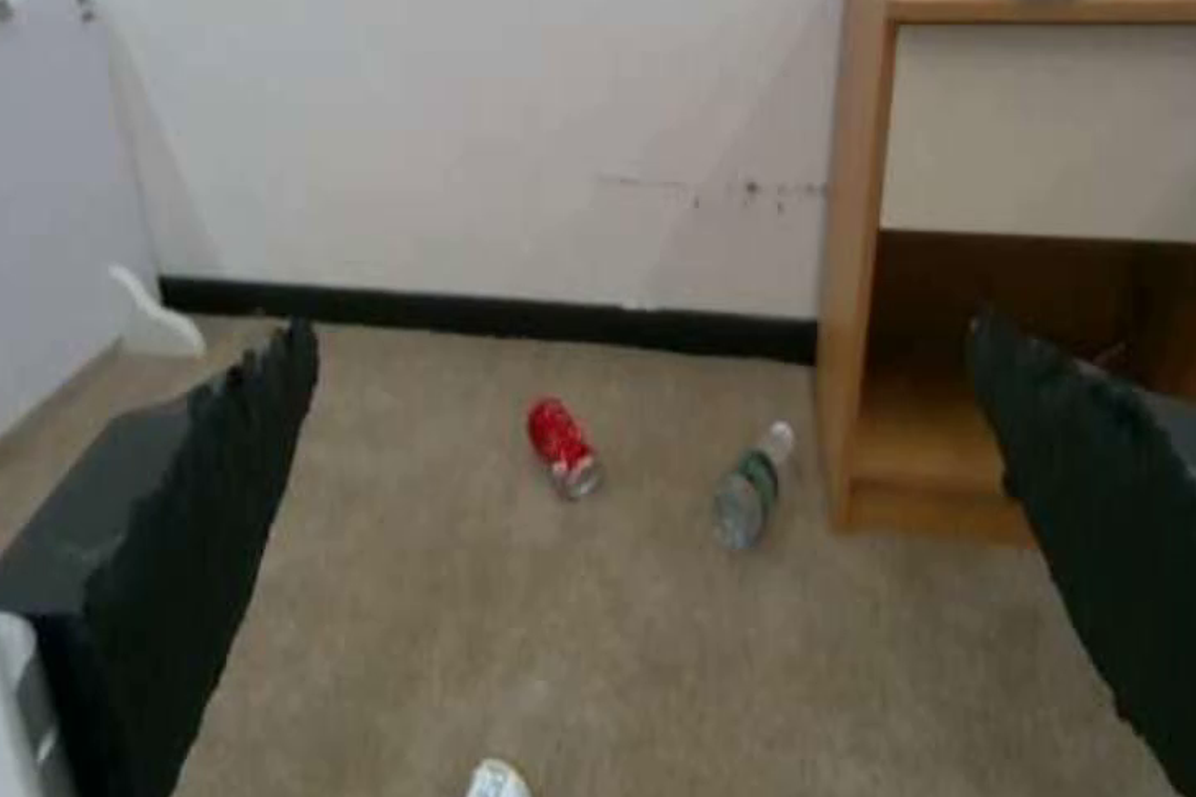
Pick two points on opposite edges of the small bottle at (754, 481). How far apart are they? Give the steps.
True span ≈ 16.9 cm
Opposite edges: (727, 545), (781, 420)
Span in pixels = sqrt((781 - 727)^2 + (545 - 420)^2) = 136 px
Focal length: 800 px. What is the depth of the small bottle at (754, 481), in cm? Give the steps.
Distance = focal length * true span / span in pixels = 800 * 16.9 / 136 = 99.4 cm
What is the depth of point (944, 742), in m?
0.72
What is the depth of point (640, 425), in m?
1.09
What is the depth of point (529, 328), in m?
1.26
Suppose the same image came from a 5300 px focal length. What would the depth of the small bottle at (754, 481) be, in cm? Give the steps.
Distance = focal length * true span / span in pixels = 5300 * 16.9 / 136 = 658.6 cm
